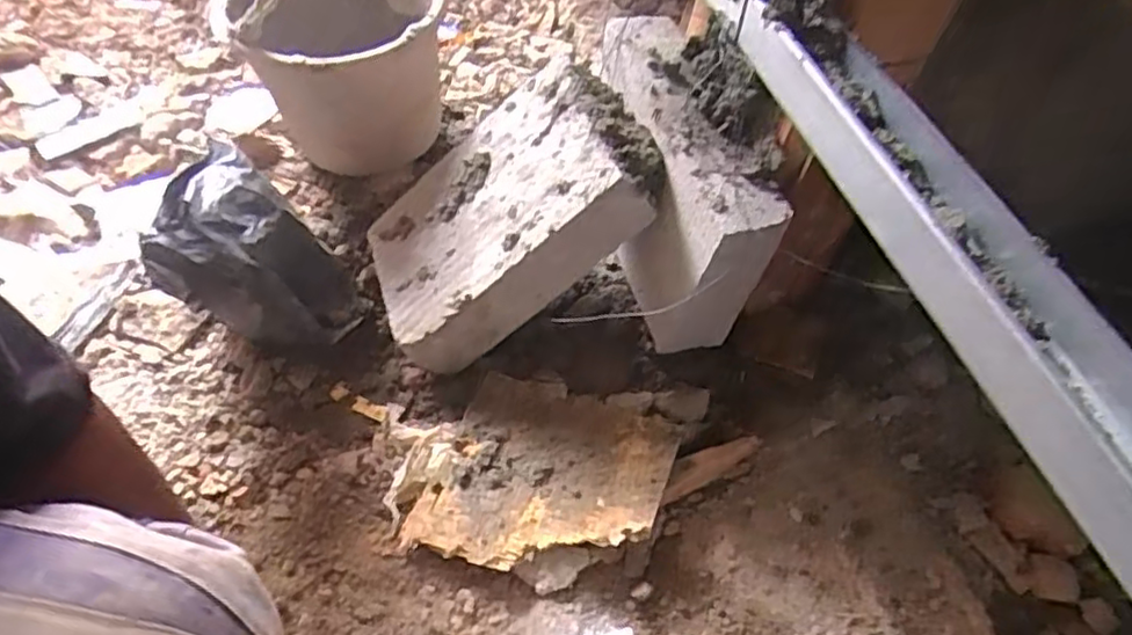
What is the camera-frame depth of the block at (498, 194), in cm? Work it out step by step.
Opposite edges: (393, 339), (649, 133)
Physical span across the line of sight ≈ 33.4 cm
Apparent span = √((649 - 393)² + (339 - 133)²) = 329 px
Focal length ≈ 740 px
Distance = focal length × physical span / apparent span = 740 × 33.4 / 329 = 75.1 cm
